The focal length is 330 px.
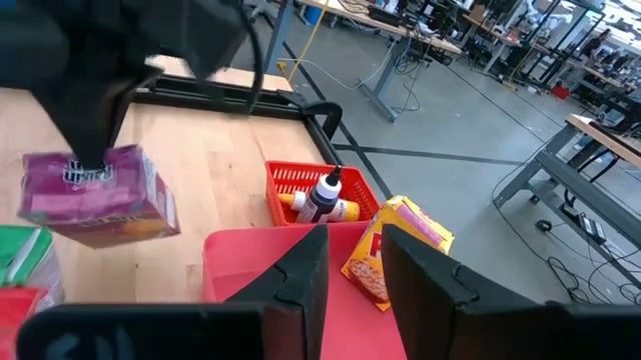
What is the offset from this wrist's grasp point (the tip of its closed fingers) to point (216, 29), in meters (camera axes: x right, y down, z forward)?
(-0.069, -0.102, 0.069)

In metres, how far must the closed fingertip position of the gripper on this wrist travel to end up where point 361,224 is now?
0.298

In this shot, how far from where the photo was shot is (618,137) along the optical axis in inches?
75.45

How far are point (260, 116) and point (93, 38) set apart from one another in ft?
1.479

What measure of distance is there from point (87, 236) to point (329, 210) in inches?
9.38

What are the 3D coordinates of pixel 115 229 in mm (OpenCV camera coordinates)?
(-154, 36, 241)

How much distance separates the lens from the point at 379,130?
268.5cm

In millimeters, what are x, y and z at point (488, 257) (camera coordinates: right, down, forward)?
(1002, 459, 1951)

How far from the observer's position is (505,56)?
17.543ft

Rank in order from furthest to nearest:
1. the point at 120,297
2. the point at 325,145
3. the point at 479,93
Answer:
the point at 479,93 → the point at 325,145 → the point at 120,297

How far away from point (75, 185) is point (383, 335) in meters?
0.329

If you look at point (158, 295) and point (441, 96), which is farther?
point (441, 96)

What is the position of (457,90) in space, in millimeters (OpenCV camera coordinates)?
(1865, -1256, 4474)

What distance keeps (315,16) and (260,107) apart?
395.9cm

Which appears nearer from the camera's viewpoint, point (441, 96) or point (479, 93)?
point (441, 96)

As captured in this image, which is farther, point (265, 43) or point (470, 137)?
point (470, 137)

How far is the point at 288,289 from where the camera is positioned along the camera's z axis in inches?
2.49

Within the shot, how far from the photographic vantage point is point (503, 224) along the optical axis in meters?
2.306

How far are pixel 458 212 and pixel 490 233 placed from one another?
0.241 metres

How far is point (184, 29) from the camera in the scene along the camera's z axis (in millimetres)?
178

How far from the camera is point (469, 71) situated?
17.603ft

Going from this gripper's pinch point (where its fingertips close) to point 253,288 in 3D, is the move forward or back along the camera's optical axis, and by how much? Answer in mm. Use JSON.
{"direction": "back", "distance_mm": 45}

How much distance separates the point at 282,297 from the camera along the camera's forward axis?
0.197 feet

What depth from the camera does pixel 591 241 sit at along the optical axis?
207.2 centimetres

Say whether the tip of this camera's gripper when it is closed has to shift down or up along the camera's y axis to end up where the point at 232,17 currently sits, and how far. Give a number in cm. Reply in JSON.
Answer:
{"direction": "up", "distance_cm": 10.8}

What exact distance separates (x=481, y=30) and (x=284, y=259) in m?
6.207

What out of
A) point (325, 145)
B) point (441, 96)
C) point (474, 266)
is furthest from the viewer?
point (441, 96)
